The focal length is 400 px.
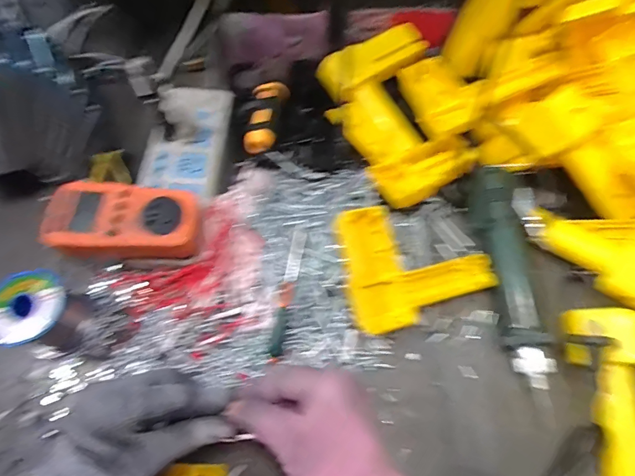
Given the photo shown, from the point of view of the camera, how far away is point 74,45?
51.2 centimetres

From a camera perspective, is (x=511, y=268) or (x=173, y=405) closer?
(x=173, y=405)

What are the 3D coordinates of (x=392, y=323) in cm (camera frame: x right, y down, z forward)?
(7.1, 8.0, 37.3)

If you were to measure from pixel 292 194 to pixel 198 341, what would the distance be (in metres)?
0.18

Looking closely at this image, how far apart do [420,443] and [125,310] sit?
1.036 feet

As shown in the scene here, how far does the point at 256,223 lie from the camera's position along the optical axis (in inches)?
16.98

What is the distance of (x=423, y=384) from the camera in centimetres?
37.5

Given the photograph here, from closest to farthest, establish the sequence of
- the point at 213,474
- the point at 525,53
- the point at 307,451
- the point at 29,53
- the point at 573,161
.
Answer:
the point at 307,451, the point at 213,474, the point at 573,161, the point at 525,53, the point at 29,53

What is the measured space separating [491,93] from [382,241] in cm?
19.6

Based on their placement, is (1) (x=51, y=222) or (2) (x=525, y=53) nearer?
(1) (x=51, y=222)

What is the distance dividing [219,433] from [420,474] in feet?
0.59

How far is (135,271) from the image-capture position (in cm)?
42.5

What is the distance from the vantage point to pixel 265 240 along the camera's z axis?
1.388ft

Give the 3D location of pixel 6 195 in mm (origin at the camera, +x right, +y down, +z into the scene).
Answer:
(-384, -53, 511)

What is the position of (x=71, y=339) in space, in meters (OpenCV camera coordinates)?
(-0.245, 0.102, 0.410)

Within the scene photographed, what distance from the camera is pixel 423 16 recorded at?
0.51 m

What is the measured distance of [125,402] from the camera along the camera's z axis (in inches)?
10.66

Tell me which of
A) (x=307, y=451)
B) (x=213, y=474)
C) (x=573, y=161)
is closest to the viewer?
(x=307, y=451)

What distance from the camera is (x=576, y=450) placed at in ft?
1.09

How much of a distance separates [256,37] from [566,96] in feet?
1.14

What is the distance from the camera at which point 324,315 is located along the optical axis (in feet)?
1.31

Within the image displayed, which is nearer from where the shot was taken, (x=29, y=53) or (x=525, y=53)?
(x=525, y=53)

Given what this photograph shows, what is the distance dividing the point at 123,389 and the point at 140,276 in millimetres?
168
